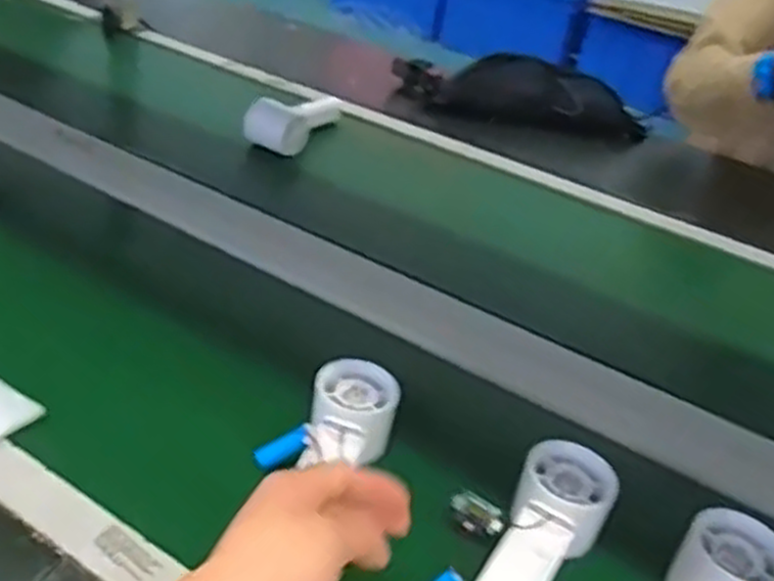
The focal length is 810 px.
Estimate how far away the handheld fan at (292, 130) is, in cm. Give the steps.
Opposite edges: (243, 119), (340, 118)
True span ≈ 12.4 cm
Apparent span = sqrt((340 - 243)^2 + (119 - 118)^2) = 97 px
Depth = focal length * true span / apparent span = 810 * 12.4 / 97 = 103.5 cm
